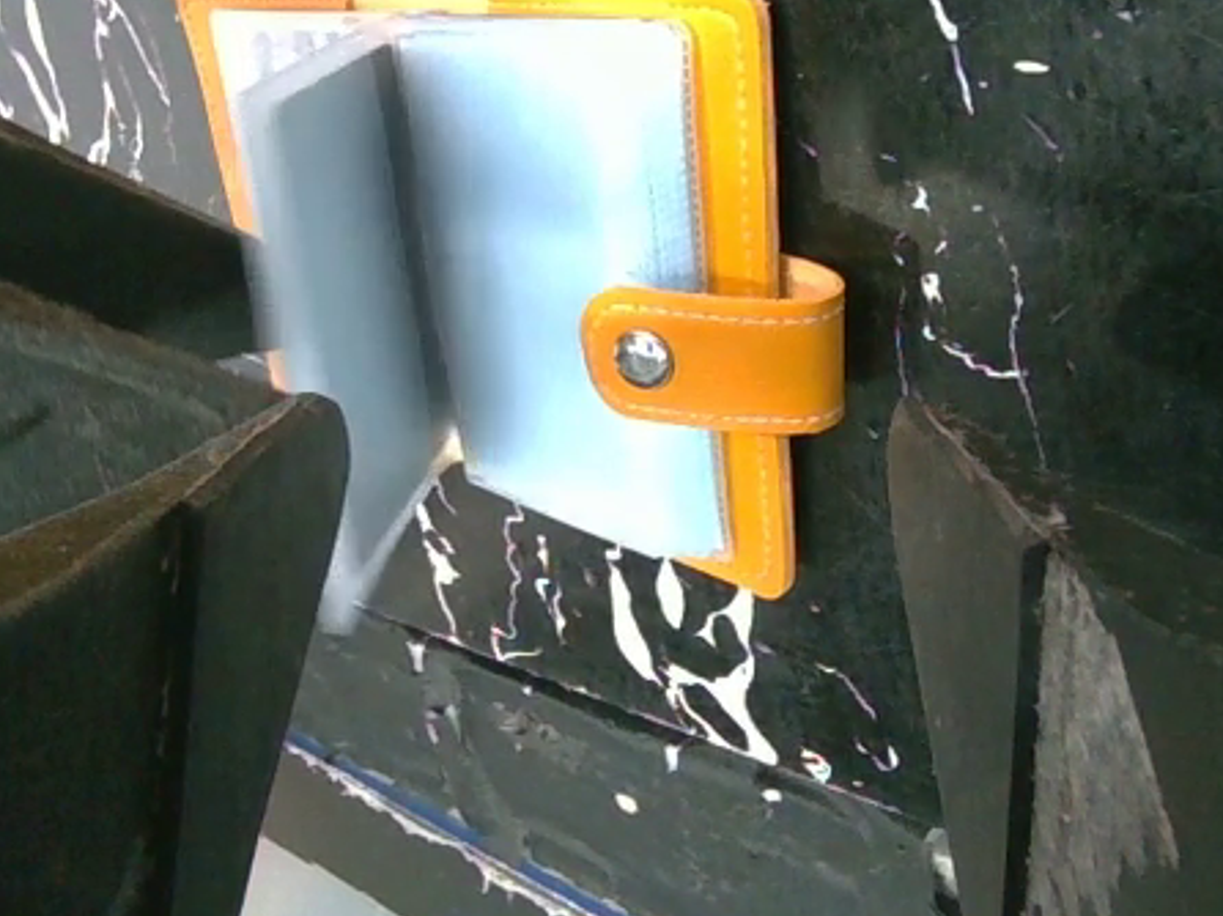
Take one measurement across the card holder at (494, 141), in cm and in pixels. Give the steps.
Physical size: about 9.3 cm
Edges: (261, 304), (827, 269)
Apparent size = sqrt((827 - 261)^2 + (304 - 269)^2) = 567 px
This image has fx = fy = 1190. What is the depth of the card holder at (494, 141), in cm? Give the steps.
Depth = focal length * physical size / apparent size = 1190 * 9.3 / 567 = 19.5 cm
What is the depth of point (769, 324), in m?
0.172
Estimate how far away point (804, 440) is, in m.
0.200
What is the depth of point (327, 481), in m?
0.143
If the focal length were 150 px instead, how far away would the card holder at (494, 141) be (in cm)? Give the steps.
Depth = focal length * physical size / apparent size = 150 * 9.3 / 567 = 2.5 cm
